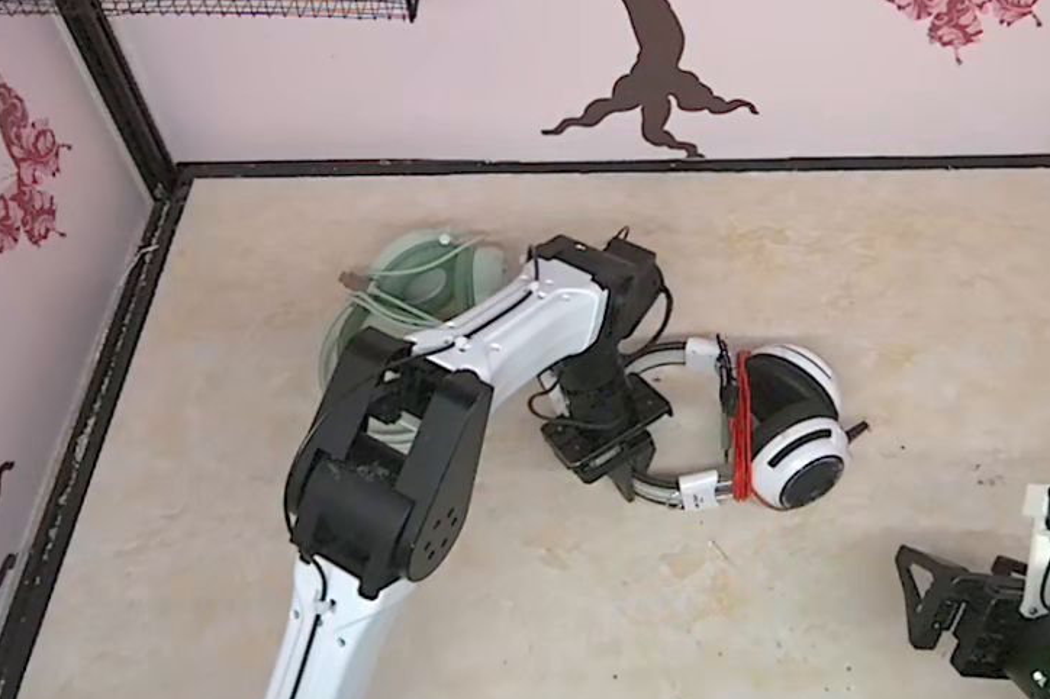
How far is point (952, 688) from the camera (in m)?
0.864
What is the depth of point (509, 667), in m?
0.873
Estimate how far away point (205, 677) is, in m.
0.871
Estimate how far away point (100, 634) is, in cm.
89.1
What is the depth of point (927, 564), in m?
0.753
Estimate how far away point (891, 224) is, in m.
1.183
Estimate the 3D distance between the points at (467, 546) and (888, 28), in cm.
70.1
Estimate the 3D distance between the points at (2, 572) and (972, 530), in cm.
88.6
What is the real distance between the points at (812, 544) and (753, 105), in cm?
52.8
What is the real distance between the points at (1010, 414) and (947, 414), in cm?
6.1
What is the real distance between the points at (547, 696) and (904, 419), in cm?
42.4
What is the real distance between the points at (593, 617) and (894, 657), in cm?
25.4
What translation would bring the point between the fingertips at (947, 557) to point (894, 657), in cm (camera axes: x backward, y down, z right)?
-6.0, 10.0, -2.6
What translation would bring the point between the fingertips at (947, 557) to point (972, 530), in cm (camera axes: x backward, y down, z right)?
-13.1, 1.2, 6.4
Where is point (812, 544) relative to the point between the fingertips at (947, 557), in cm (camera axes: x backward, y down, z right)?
-12.0, 2.2, -8.3
